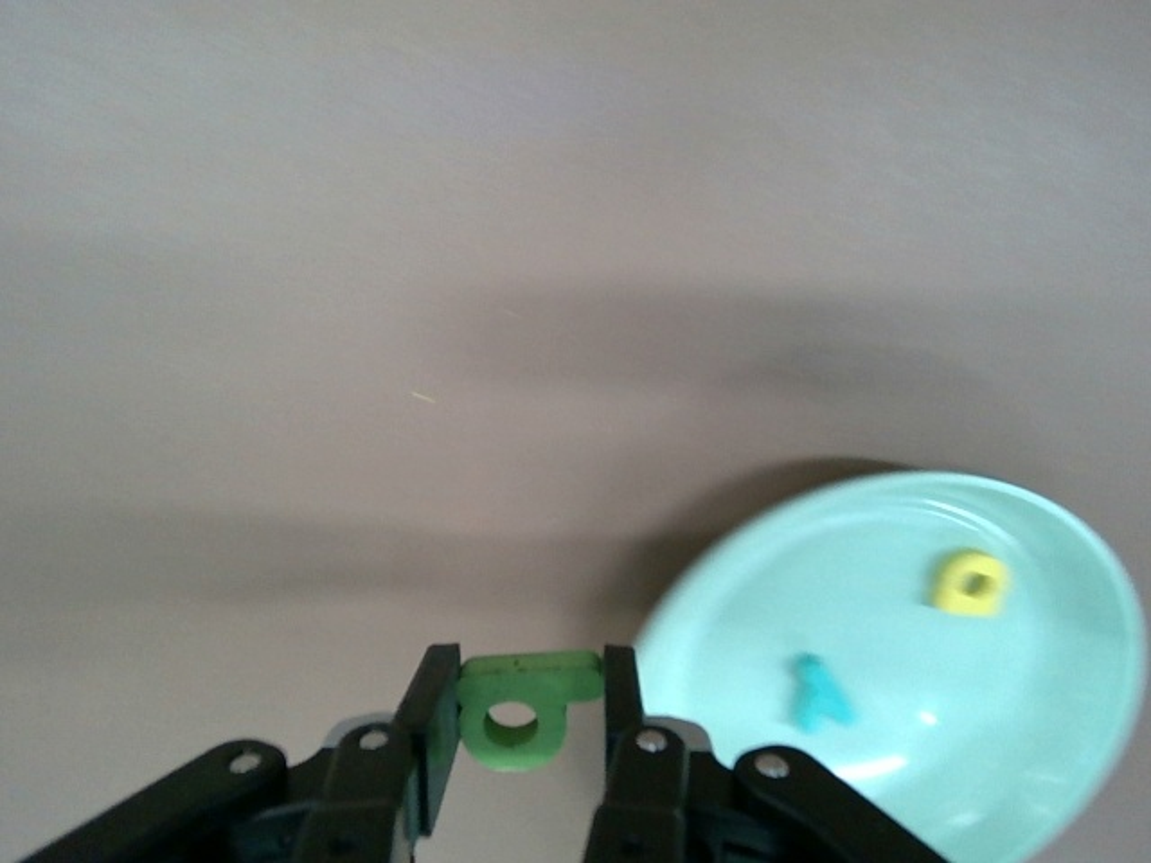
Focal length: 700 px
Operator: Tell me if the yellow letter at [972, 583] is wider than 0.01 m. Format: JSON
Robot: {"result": true}
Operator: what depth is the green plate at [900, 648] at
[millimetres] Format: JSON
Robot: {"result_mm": 272}
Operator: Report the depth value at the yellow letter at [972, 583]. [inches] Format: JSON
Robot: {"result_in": 10.3}
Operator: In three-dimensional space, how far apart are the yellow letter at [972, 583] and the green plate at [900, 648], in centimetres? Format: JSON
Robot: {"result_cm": 3.7}
